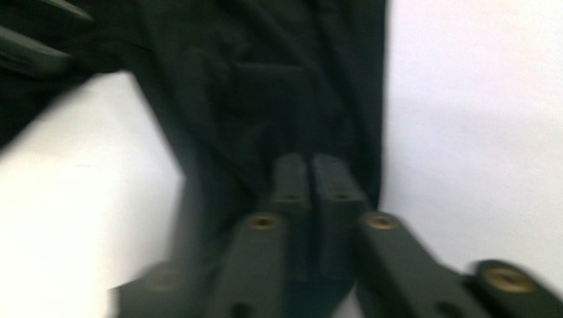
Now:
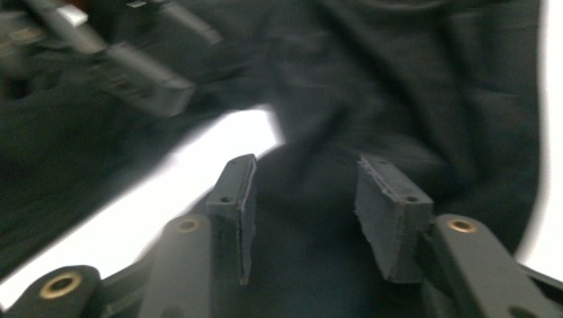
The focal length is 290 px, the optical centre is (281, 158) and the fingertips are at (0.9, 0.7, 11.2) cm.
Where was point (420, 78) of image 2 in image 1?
[293, 34]
